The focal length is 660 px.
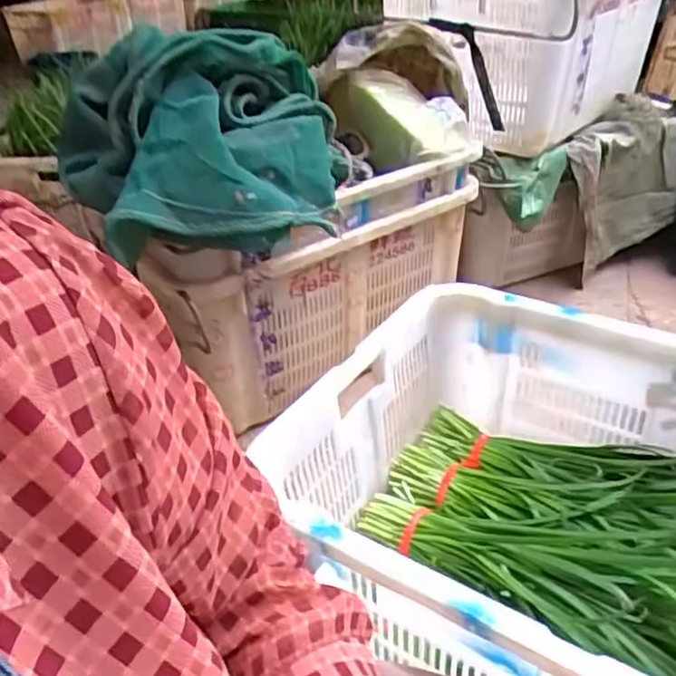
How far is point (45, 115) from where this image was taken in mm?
1781

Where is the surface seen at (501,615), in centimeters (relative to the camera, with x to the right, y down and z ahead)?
(12.4, 21.0, 49.9)

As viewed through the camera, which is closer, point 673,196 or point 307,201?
point 307,201

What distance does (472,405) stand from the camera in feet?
3.30

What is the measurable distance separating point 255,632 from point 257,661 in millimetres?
14

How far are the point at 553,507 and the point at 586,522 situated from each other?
0.153ft

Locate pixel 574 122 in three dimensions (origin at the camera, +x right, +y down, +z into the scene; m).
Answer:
(0.560, -0.509, 1.560)

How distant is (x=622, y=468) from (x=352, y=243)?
1.935 feet

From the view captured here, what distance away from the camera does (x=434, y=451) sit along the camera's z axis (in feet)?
3.15

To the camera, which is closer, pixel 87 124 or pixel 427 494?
pixel 427 494

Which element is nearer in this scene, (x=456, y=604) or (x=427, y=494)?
(x=456, y=604)

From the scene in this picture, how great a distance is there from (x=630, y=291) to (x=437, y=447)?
3.224 ft

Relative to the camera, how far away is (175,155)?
98.7 cm

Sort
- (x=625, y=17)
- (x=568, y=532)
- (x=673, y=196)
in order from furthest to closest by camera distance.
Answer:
(x=673, y=196) > (x=625, y=17) > (x=568, y=532)

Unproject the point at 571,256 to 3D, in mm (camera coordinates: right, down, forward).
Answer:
(602, -209, 1705)

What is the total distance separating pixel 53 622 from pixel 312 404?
0.55m

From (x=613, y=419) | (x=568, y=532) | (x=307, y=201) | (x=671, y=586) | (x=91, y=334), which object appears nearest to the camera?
(x=91, y=334)

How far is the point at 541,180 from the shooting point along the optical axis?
1.49 metres

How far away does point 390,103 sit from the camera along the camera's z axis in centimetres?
136.5

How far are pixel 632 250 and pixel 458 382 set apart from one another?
1.00 metres

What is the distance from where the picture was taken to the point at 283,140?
1049 millimetres

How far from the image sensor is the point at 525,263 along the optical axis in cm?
176.2

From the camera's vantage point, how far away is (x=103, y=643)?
219 millimetres
